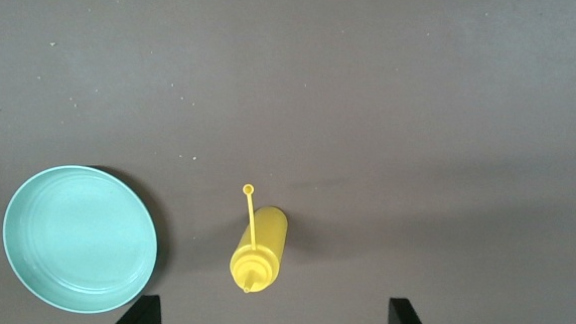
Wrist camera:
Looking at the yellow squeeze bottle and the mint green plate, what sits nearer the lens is the yellow squeeze bottle.
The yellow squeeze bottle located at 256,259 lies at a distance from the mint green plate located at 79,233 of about 30 cm.
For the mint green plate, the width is 20 cm.
